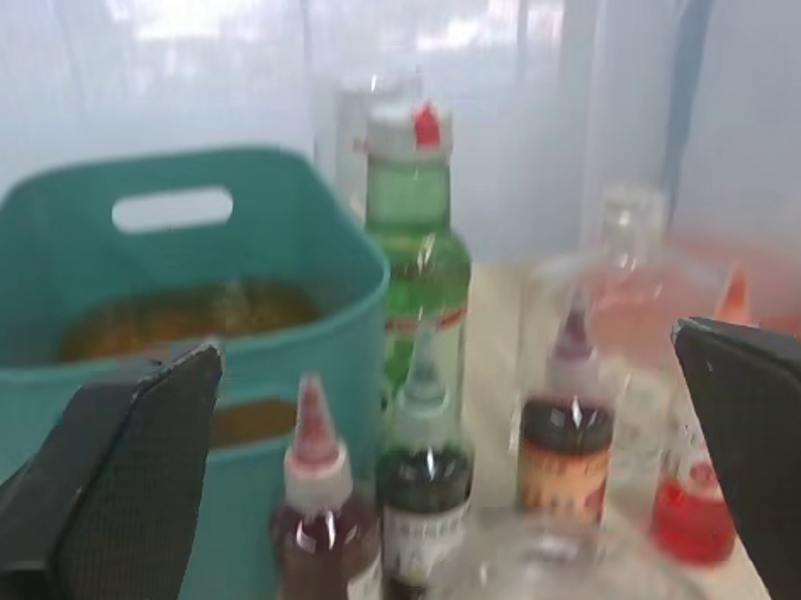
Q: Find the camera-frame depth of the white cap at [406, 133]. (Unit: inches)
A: 11.7 in or so.
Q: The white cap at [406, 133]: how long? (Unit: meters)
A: Looks like 0.038 m.
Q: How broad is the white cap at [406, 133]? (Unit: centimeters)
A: About 2.6 cm, judging by the image.
